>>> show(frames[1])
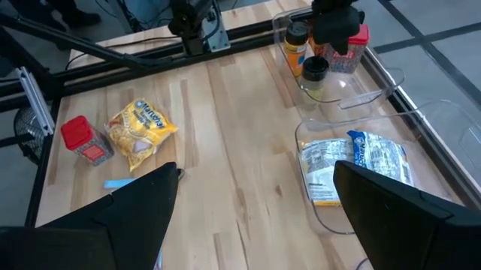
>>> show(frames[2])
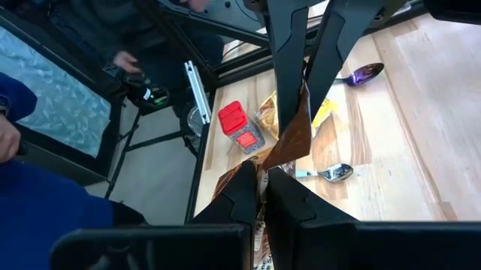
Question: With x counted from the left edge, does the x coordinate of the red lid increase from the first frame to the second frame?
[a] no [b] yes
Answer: b

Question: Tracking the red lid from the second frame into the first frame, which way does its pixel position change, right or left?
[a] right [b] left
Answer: b

